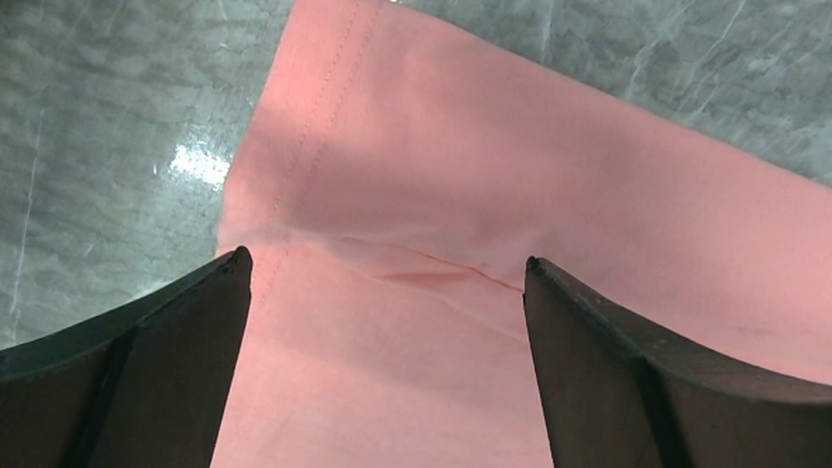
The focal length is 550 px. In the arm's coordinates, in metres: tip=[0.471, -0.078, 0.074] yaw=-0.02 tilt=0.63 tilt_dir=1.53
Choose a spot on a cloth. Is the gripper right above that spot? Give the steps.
Cloth: pixel (415, 158)
Spot straight below the gripper: (391, 212)
Error right in the image ≈ 0.009 m
Error up in the image ≈ 0.019 m
Image right, in the arm's axes = (cos(yaw), sin(yaw)) = (cos(-0.02), sin(-0.02)) = (1.000, -0.020)
Image up, in the arm's axes = (-sin(yaw), cos(yaw)) = (0.020, 1.000)
Move = error right * image right + error up * image up = 0.009 * (1.000, -0.020) + 0.019 * (0.020, 1.000) = (0.009, 0.019) m
Goal = tip + move = (0.471, -0.078) + (0.009, 0.019) = (0.480, -0.059) m
Length of the move = sqrt(0.009^2 + 0.019^2) = 0.021 m
Lined up (within 0.02 m)? 0.021 >= 0.02, so no
